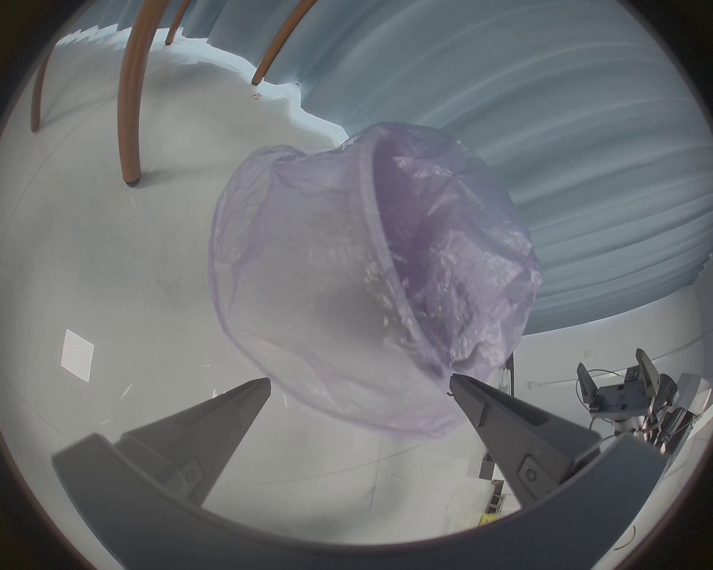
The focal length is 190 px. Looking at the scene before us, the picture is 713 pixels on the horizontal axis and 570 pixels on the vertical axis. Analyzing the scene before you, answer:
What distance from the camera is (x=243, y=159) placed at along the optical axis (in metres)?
0.281

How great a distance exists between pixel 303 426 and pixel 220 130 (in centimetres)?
55.6

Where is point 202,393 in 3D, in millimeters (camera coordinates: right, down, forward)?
(-195, 136, 182)

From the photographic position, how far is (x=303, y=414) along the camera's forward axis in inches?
10.47

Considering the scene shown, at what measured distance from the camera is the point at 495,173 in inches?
19.14

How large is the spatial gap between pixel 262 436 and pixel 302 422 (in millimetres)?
67

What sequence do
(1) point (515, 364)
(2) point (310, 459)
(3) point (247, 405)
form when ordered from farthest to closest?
(1) point (515, 364), (2) point (310, 459), (3) point (247, 405)

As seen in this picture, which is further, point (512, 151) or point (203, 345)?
point (512, 151)

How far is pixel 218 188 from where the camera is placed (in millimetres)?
249

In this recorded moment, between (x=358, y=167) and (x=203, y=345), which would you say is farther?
(x=203, y=345)

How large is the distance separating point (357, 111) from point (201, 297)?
1.938 ft

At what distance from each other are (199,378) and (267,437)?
5.03 inches

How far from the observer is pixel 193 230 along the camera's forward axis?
21.6 cm

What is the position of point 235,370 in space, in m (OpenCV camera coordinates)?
(-0.163, 0.113, 0.220)

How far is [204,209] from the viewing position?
0.753 feet

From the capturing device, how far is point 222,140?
0.846 feet

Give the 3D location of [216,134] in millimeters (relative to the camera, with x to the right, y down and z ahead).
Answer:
(-264, -287, 250)

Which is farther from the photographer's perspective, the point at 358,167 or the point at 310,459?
the point at 310,459

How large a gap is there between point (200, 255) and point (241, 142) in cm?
24.7

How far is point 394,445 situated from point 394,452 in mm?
21

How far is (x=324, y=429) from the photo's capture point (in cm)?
28.0

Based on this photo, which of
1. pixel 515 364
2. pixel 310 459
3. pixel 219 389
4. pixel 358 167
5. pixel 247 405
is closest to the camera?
pixel 247 405

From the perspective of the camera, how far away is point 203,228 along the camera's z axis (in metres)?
0.227
